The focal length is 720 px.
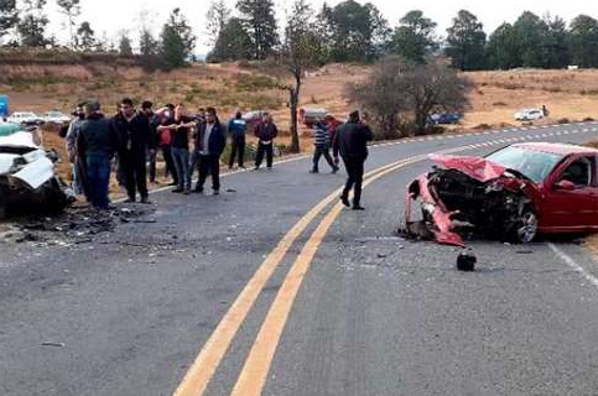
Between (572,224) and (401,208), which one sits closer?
(572,224)

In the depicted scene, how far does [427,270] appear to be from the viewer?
8117 millimetres

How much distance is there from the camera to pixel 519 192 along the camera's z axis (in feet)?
32.7

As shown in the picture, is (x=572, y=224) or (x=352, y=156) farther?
(x=352, y=156)

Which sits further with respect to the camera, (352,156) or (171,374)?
(352,156)

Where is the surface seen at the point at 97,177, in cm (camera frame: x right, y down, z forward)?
(-333, -34, 1180)

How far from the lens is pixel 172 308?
20.6 ft

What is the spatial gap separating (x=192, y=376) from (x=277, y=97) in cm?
7391

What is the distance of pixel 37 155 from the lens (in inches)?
430

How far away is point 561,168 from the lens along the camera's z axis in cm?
1044

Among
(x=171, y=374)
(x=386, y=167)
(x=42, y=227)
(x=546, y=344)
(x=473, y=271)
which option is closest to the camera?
(x=171, y=374)

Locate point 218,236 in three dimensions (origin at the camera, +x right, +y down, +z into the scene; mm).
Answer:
(-1099, 532, 9826)

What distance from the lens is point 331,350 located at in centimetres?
524

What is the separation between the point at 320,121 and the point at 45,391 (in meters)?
16.6

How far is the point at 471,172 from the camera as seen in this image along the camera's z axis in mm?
10039

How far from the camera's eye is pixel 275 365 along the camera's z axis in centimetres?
488

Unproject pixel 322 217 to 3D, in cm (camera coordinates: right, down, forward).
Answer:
(38, 31, 1175)

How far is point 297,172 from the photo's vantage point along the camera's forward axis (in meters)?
20.0

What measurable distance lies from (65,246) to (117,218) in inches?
88.6

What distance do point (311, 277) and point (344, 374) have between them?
271cm

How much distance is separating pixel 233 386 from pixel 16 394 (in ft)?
4.33

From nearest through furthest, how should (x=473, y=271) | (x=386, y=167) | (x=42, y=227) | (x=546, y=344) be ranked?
(x=546, y=344) < (x=473, y=271) < (x=42, y=227) < (x=386, y=167)

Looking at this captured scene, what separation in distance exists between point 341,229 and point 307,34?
71.8 feet
